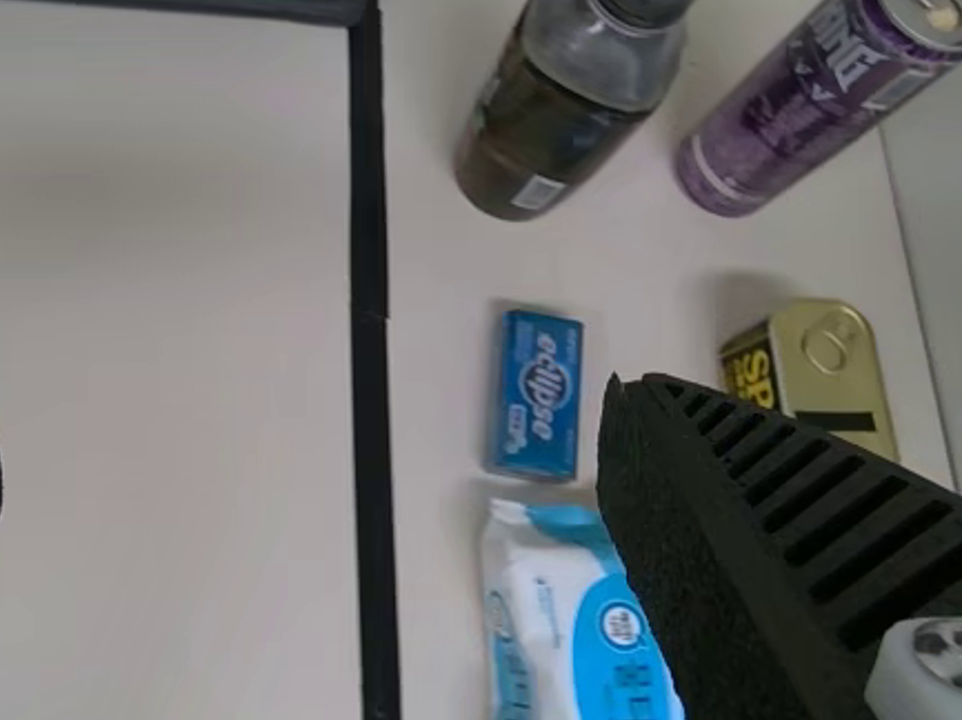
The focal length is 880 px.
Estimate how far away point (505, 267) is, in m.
0.449
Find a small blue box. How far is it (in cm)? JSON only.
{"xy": [538, 394], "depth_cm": 41.1}
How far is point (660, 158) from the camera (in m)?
0.487
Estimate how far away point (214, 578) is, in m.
0.380
